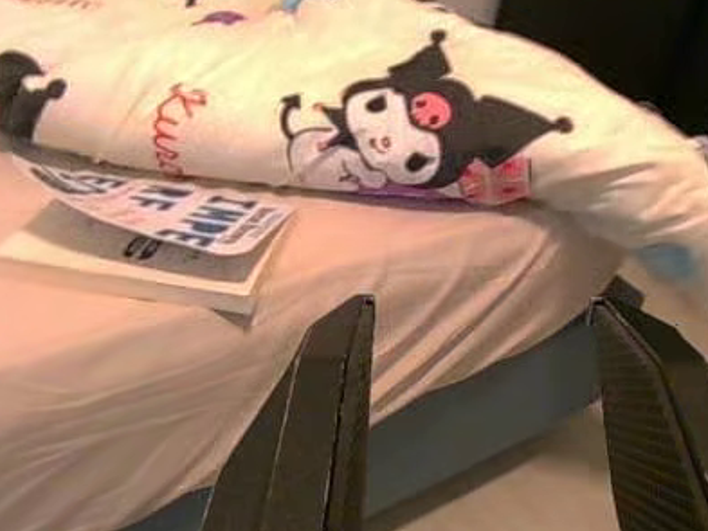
nearer to lens (pixel [579, 182] / pixel [620, 468]):
pixel [620, 468]
range to pixel [354, 36]:
755 mm
d(pixel [242, 485], pixel [512, 155]):
605 mm
Euclidean distance pixel [620, 468] to pixel [348, 83]:
633 mm
